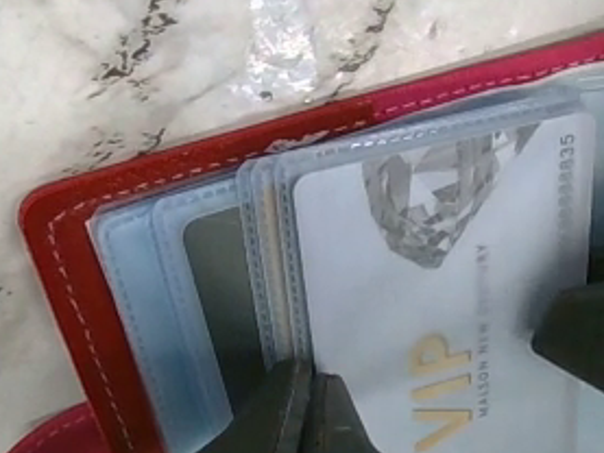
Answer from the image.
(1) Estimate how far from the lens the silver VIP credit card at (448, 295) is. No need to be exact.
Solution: 15 cm
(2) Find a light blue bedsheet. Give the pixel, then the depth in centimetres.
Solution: no light blue bedsheet in view
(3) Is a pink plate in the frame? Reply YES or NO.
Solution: NO
